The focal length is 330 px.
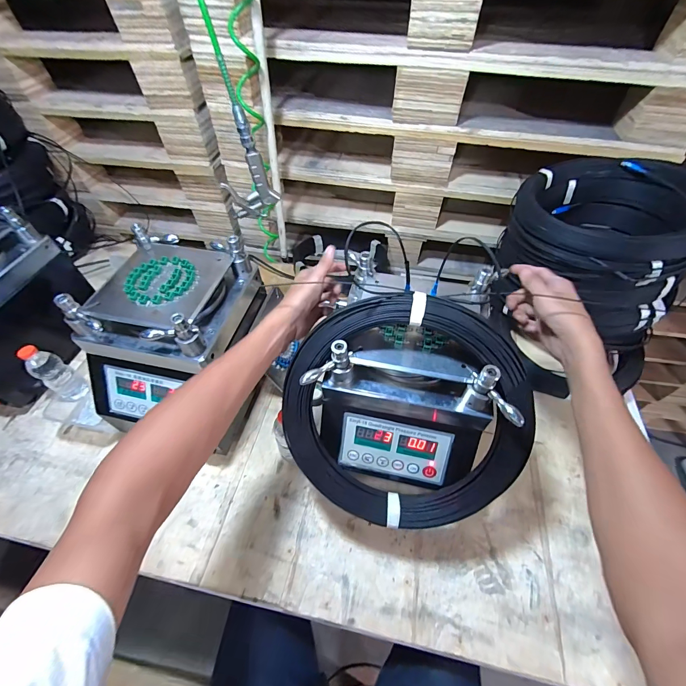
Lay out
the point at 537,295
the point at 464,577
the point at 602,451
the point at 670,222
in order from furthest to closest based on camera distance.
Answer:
the point at 670,222 > the point at 464,577 > the point at 537,295 > the point at 602,451

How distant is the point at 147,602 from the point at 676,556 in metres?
1.44

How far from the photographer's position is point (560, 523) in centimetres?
54.1

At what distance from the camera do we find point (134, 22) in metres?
0.69

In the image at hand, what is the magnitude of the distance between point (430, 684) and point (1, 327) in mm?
941

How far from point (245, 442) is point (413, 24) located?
2.728 ft

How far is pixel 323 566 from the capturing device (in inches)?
20.21

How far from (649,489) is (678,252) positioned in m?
0.42

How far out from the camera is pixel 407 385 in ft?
1.45

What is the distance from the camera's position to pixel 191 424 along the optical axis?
12.78 inches

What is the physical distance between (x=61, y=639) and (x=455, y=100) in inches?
35.51

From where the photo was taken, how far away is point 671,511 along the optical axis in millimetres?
267

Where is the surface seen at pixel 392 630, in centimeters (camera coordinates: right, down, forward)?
(7.0, 40.5, 46.4)

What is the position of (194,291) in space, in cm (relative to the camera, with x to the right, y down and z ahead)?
(-22.6, -7.8, 50.1)

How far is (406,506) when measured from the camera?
445 millimetres

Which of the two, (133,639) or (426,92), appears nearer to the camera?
(426,92)

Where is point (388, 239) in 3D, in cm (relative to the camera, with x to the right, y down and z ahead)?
(13.0, -29.5, 93.6)

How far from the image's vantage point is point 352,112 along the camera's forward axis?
0.75 meters

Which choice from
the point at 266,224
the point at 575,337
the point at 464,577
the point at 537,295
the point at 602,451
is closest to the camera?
the point at 602,451

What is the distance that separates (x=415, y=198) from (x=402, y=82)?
0.25 meters

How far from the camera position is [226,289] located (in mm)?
552

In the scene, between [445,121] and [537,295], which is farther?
[445,121]

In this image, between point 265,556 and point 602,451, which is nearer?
point 602,451
